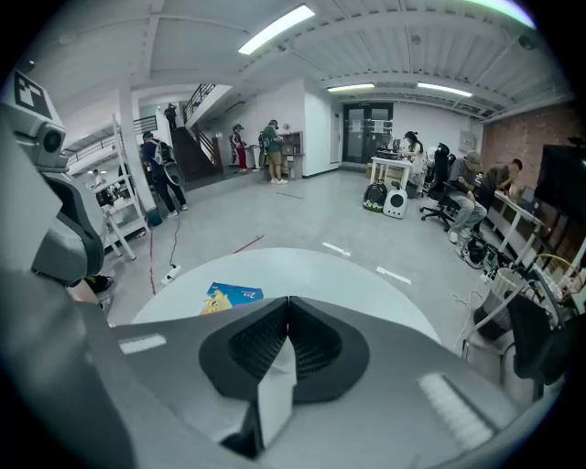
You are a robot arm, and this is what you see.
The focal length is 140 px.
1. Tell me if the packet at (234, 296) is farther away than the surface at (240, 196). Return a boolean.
False
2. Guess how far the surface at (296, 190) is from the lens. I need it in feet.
~9.0 feet
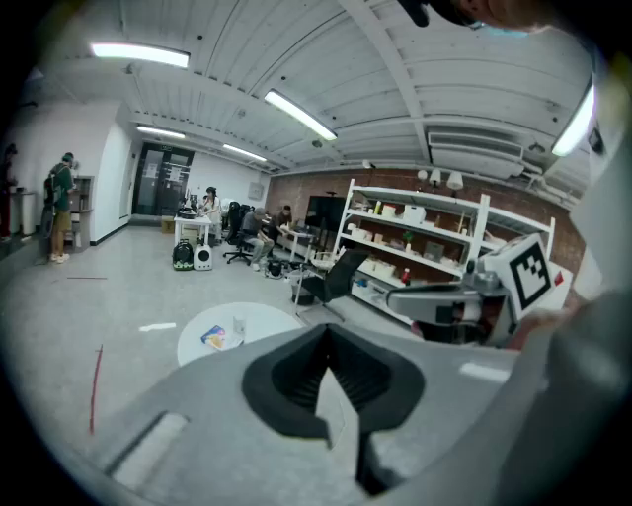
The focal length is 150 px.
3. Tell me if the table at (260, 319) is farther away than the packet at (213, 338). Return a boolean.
True
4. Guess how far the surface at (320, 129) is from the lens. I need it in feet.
~6.0 feet
